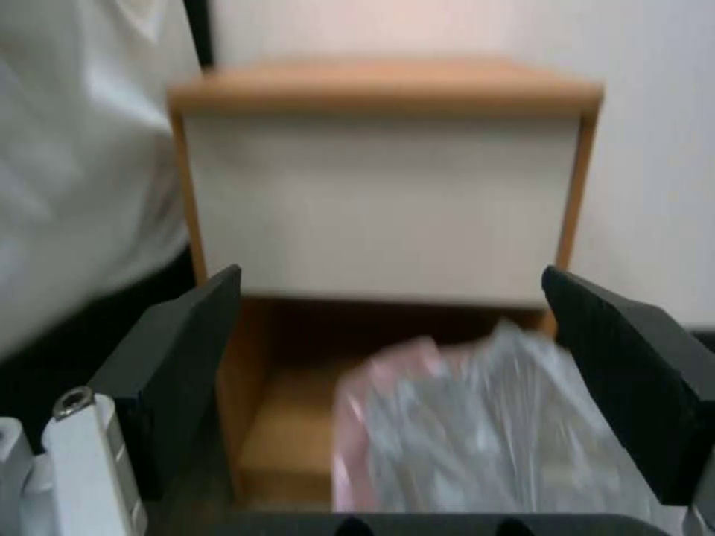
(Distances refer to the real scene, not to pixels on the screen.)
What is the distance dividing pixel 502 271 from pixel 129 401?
0.343 meters

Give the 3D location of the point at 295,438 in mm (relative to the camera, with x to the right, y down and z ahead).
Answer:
(-91, 186, 522)

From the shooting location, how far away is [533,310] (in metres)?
0.404

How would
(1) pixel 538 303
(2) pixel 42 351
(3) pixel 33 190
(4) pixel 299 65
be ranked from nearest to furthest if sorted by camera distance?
1. (3) pixel 33 190
2. (2) pixel 42 351
3. (1) pixel 538 303
4. (4) pixel 299 65

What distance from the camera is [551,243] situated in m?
0.347

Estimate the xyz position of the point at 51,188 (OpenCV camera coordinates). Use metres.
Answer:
(-0.185, -0.035, 0.218)

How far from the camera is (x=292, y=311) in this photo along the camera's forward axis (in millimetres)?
729

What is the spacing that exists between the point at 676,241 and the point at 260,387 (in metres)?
0.762

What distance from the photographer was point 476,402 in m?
0.234

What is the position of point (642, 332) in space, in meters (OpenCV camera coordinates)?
(0.064, 0.011, 0.082)

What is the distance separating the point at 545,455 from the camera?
219 millimetres

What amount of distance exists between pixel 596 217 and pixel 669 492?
70.0cm

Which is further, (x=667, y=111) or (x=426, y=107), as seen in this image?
(x=667, y=111)

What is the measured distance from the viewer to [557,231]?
1.124ft

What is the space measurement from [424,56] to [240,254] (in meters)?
0.405

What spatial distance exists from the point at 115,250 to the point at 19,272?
0.111 m

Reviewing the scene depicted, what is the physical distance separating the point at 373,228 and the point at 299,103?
11.1 cm

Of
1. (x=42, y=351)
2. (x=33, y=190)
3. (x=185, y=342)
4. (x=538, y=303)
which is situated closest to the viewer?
(x=185, y=342)

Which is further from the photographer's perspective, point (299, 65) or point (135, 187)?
point (299, 65)

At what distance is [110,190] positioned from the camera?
338mm

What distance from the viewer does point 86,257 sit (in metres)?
0.311

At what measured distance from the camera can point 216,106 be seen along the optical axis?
12.35 inches

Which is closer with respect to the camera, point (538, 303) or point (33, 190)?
point (33, 190)
